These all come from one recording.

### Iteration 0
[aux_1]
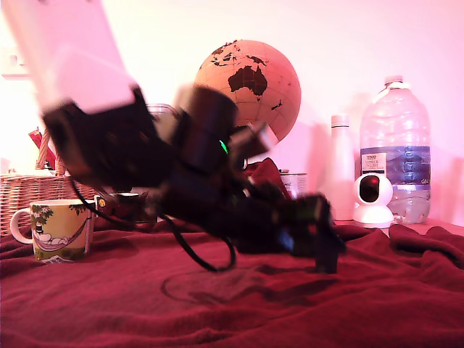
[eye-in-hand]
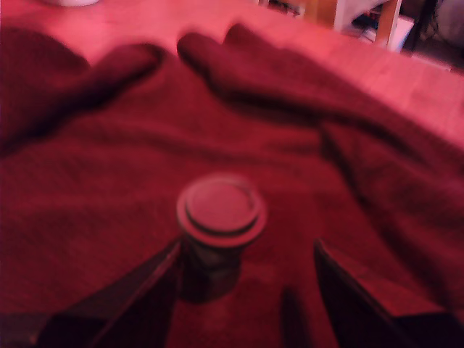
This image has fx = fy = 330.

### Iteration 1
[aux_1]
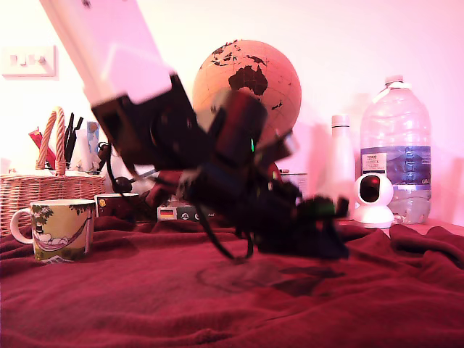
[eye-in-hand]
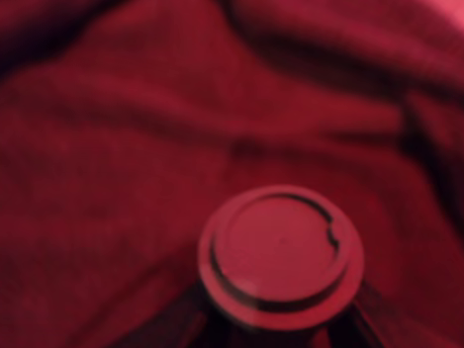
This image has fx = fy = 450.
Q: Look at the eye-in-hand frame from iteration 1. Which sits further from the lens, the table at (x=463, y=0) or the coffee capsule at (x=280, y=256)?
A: Of the coffee capsule at (x=280, y=256) and the table at (x=463, y=0), the camera is farther from the table.
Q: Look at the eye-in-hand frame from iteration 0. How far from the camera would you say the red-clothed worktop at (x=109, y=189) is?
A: The depth at the red-clothed worktop at (x=109, y=189) is 17.6 centimeters.
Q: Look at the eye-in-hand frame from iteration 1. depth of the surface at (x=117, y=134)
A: The distance between the camera and the surface at (x=117, y=134) comes out to 17.3 centimeters.
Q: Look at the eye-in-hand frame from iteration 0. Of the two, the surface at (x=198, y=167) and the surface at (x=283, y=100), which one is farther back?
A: Comparing the surface at (x=283, y=100) and the surface at (x=198, y=167), the more distant object is the surface at (x=283, y=100).
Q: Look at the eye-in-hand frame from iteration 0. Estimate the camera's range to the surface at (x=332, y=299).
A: The distance from the camera to the surface at (x=332, y=299) is 10.6 centimeters.
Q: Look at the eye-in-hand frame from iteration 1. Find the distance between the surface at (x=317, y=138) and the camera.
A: Relative to the camera, the surface at (x=317, y=138) sits at a depth of 18.4 centimeters.
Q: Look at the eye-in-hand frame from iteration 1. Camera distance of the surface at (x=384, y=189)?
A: The range from the camera to the surface at (x=384, y=189) is 17.5 centimeters.
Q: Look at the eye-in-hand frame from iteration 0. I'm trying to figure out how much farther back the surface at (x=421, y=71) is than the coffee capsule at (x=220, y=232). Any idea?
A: The range offset of the surface at (x=421, y=71) beyond the coffee capsule at (x=220, y=232) is 24.3 centimeters.
